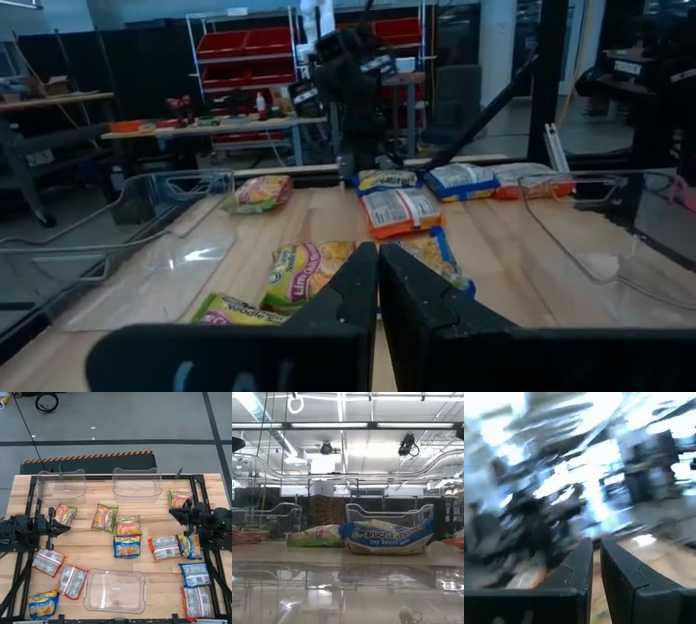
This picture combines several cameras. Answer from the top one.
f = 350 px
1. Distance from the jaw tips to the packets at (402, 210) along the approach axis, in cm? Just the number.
40.3
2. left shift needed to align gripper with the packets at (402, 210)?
no
